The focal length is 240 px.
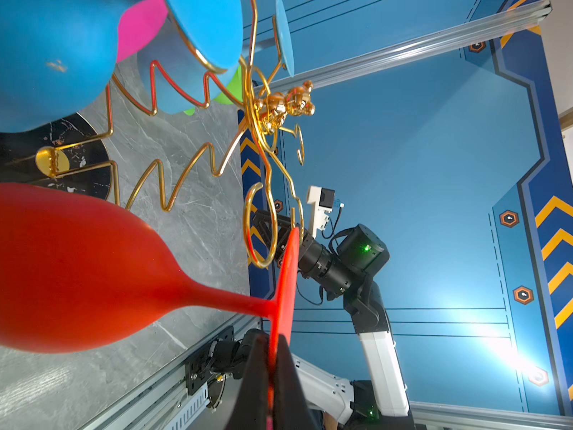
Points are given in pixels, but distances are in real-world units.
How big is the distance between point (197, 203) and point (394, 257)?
619 mm

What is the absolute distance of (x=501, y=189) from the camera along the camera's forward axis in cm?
73.0

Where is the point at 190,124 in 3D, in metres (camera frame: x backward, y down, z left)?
(-0.588, -0.212, 0.244)

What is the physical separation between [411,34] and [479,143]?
37.0 centimetres

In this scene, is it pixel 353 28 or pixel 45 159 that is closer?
pixel 45 159

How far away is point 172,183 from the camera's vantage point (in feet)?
1.657

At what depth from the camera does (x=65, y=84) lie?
0.118m

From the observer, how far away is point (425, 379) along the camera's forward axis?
750 millimetres

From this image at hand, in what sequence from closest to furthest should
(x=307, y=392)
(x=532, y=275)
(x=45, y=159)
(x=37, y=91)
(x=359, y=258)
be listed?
1. (x=37, y=91)
2. (x=45, y=159)
3. (x=359, y=258)
4. (x=307, y=392)
5. (x=532, y=275)

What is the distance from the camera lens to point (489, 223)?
0.733m

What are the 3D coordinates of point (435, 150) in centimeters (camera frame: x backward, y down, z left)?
(-77.9, -18.8, -45.9)

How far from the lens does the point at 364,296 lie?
1.376 ft

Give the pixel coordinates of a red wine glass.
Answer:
[47,268]

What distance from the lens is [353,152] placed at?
2.764ft

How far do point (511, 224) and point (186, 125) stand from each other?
0.914m

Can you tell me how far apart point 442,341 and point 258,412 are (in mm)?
877

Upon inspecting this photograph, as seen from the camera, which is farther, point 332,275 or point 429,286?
point 429,286

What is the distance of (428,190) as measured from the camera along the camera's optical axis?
778 millimetres
